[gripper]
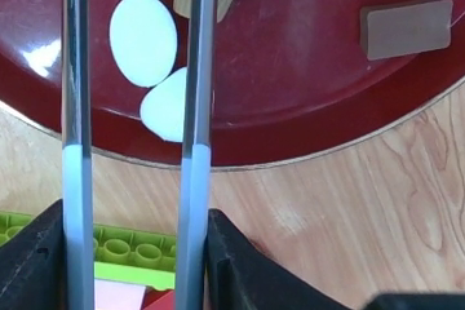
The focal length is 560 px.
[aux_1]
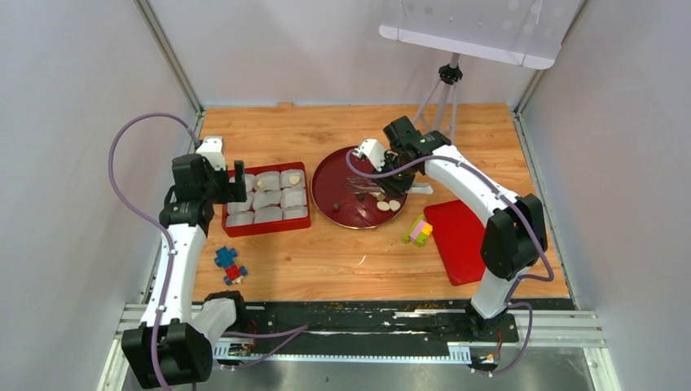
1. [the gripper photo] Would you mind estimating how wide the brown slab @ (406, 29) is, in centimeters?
2.3
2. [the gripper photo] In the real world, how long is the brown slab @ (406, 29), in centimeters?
3.8
